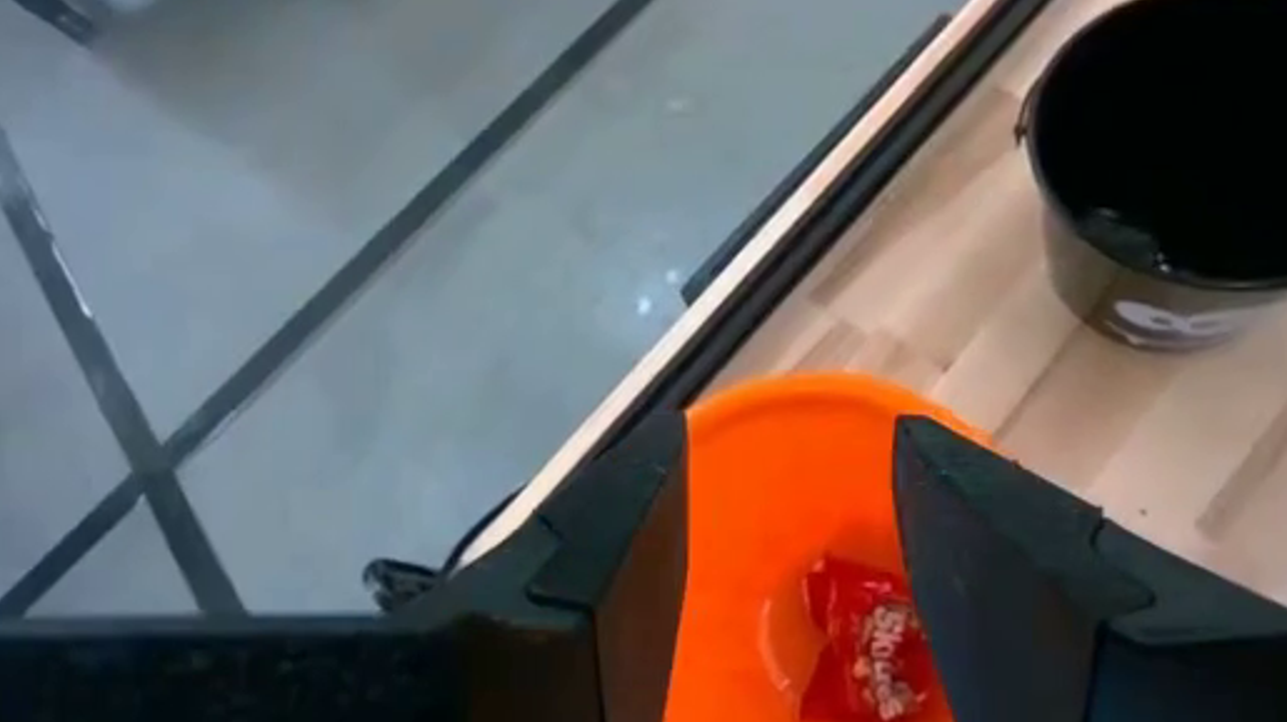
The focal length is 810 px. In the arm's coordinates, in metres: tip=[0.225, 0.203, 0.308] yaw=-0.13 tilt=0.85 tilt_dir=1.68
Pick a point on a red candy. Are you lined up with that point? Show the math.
Red candy: at (865, 645)
Spot straight below the gripper: (921, 641)
Error right in the picture ≈ -0.024 m
Error up in the picture ≈ -0.003 m
Picture right, in the arm's axes = (cos(yaw), sin(yaw)) = (cos(-0.13), sin(-0.13)) = (0.992, -0.130)
Picture up, in the arm's axes = (-sin(yaw), cos(yaw)) = (0.130, 0.992)
Move = error right * picture right + error up * picture up = -0.024 * (0.992, -0.130) + (-0.003) * (0.130, 0.992) = (-0.024, 0.000) m
New position = tip + move = (0.225, 0.203) + (-0.024, 0.000) = (0.201, 0.203) m
Distance to move = sqrt((-0.024)^2 + 0.000^2) = 0.024 m
Lined up (within 0.02 m)? 0.024 >= 0.02, so no
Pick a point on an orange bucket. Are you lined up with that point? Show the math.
Orange bucket: at (775, 478)
Spot straight below the gripper: (921, 641)
Error right in the picture ≈ -0.052 m
Error up in the picture ≈ 0.063 m
Picture right, in the arm's axes = (cos(yaw), sin(yaw)) = (cos(-0.13), sin(-0.13)) = (0.992, -0.130)
Picture up, in the arm's axes = (-sin(yaw), cos(yaw)) = (0.130, 0.992)
Move = error right * picture right + error up * picture up = -0.052 * (0.992, -0.130) + 0.063 * (0.130, 0.992) = (-0.043, 0.069) m
New position = tip + move = (0.225, 0.203) + (-0.043, 0.069) = (0.182, 0.272) m
Distance to move = sqrt((-0.043)^2 + 0.069^2) = 0.081 m
Lined up (within 0.02 m)? 0.081 >= 0.02, so no
